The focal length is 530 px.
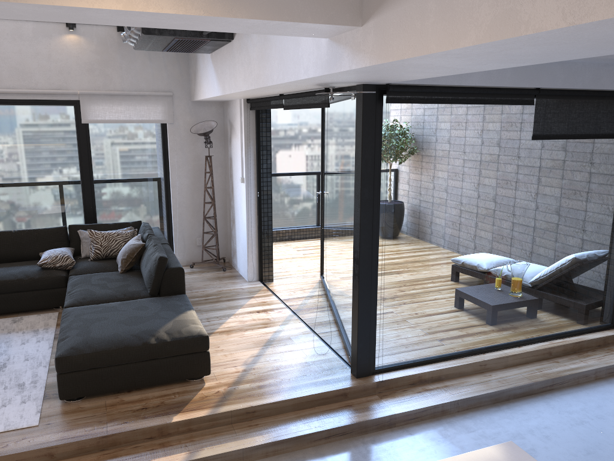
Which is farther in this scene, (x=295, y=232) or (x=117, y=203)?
(x=295, y=232)

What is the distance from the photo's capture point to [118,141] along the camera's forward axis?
6345 mm

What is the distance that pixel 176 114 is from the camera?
6.45 meters

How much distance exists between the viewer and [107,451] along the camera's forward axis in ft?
10.4

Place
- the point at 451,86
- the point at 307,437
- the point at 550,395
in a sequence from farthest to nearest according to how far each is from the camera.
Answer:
the point at 550,395 → the point at 451,86 → the point at 307,437

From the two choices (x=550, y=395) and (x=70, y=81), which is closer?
(x=550, y=395)

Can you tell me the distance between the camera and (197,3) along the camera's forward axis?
206 centimetres

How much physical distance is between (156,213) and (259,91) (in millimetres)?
2954

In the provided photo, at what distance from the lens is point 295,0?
2.20 metres

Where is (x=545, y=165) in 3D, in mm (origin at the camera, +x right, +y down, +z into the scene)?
(1856, -570, 4141)

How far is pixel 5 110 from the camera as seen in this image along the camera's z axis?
19.2 feet

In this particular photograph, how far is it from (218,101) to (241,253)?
6.31ft

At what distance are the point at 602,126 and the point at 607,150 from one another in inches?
11.6

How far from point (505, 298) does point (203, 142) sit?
13.4 ft

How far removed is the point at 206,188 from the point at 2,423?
377cm

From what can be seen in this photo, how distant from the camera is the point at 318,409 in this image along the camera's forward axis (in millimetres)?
3630

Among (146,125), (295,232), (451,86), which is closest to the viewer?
(451,86)

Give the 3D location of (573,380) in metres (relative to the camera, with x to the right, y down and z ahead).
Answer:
(2.08, 1.11, 4.15)

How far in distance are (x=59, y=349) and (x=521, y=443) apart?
121 inches

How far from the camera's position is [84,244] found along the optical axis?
574 cm

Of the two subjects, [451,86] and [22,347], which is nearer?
[451,86]

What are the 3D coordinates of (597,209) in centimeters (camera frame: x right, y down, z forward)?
(243, -25, 444)

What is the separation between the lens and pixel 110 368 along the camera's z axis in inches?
140
